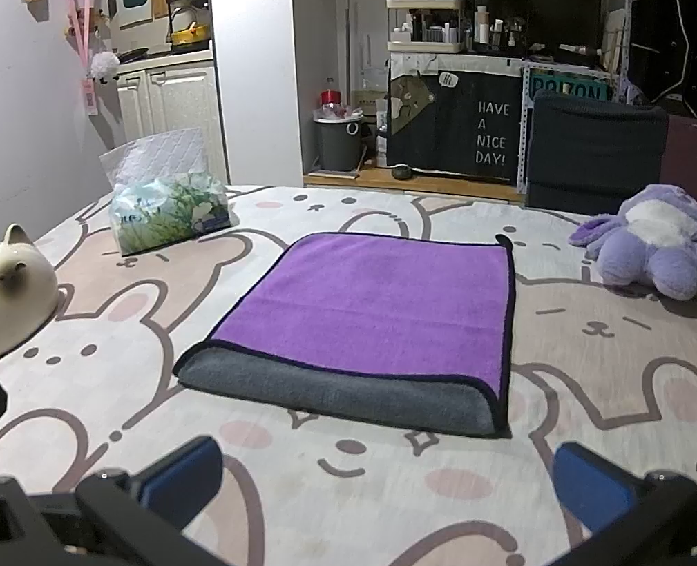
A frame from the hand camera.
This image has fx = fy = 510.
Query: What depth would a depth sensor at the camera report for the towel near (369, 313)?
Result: 536 mm
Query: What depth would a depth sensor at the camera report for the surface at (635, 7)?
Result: 1585 mm
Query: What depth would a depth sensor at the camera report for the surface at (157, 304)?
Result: 590 mm
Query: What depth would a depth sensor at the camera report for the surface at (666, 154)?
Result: 1610 mm
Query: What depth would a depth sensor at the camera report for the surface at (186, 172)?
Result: 733 mm
